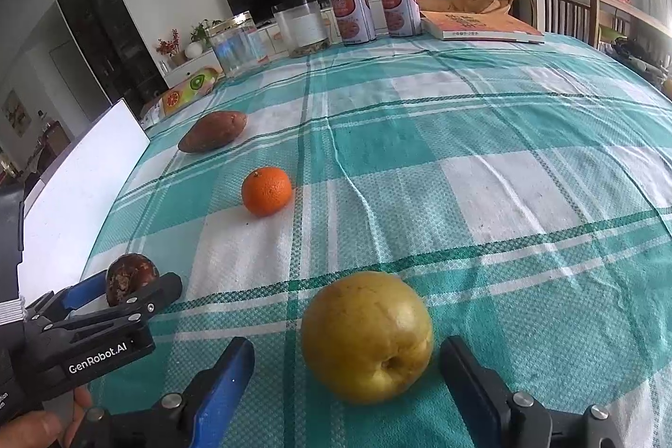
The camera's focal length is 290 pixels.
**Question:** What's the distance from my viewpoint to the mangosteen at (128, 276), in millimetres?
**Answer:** 162 mm.

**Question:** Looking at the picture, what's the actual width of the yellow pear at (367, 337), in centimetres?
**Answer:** 4.4 cm.

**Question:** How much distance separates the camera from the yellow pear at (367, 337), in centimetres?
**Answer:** 8.5 cm.

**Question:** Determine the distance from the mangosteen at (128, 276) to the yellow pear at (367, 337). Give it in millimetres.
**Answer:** 175 mm.

